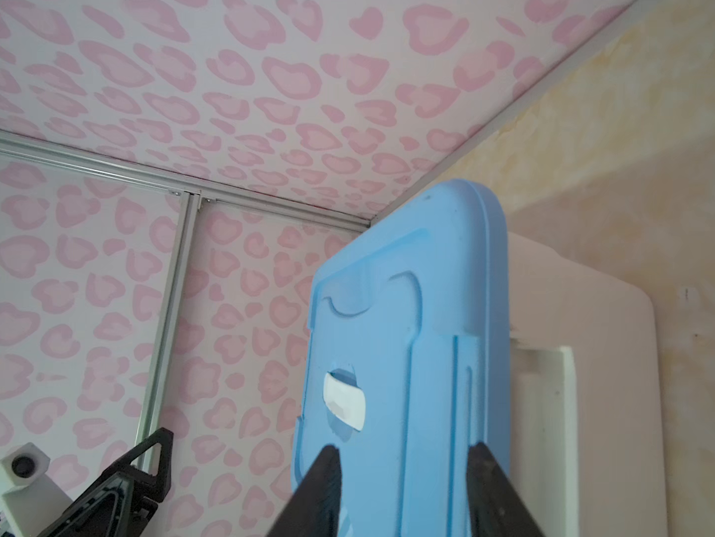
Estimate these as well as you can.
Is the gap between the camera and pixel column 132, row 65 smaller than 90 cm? Yes.
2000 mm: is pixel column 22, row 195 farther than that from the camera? No.
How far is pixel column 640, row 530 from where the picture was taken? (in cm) 17.4
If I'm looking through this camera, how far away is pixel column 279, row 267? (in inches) 32.8
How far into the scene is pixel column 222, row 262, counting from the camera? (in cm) 79.6
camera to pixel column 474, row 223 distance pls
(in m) 0.137
